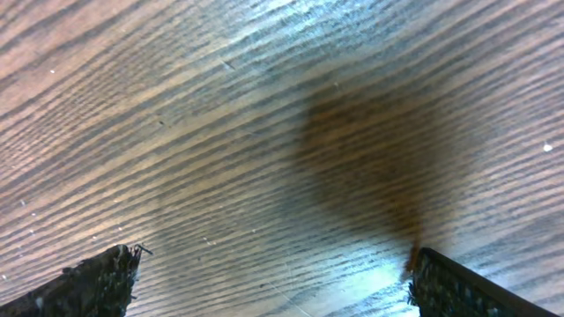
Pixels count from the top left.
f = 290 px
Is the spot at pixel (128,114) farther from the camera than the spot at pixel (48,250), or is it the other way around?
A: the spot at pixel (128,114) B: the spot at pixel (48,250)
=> B: the spot at pixel (48,250)
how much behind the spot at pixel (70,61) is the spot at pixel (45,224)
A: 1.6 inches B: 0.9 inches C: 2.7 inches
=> B: 0.9 inches
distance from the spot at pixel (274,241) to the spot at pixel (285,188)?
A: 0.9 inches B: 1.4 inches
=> A: 0.9 inches
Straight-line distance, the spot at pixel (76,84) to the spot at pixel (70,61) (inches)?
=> 0.3 inches
